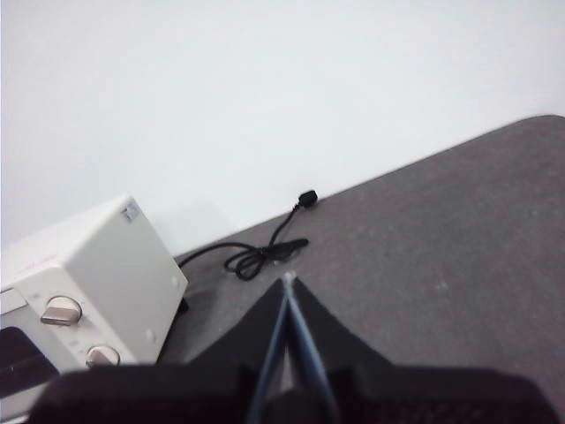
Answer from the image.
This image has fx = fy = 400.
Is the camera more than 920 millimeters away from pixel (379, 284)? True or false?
false
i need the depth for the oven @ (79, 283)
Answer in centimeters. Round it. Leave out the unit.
43
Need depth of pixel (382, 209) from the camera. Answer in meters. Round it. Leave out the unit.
0.67
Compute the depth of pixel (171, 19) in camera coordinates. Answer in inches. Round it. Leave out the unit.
27
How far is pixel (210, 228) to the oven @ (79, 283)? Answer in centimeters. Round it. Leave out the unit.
43
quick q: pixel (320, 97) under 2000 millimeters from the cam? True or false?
true
